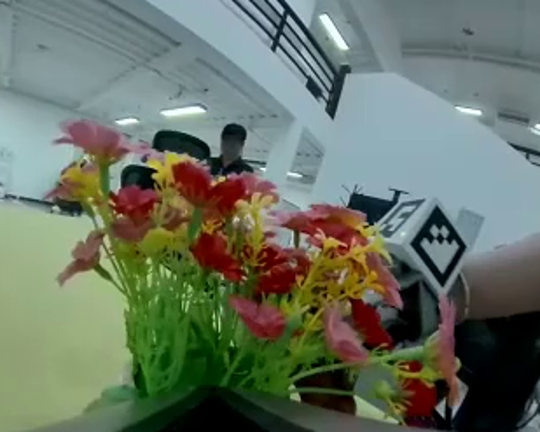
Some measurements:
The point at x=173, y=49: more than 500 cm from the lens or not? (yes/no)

No

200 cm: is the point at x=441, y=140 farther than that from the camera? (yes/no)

Yes

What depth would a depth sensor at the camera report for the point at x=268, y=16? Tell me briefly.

Its depth is about 303 cm.

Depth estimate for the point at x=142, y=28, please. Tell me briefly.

That's 253 cm.

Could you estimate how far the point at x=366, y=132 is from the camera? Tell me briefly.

It's 400 cm away.

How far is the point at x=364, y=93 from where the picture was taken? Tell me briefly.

About 418 cm.

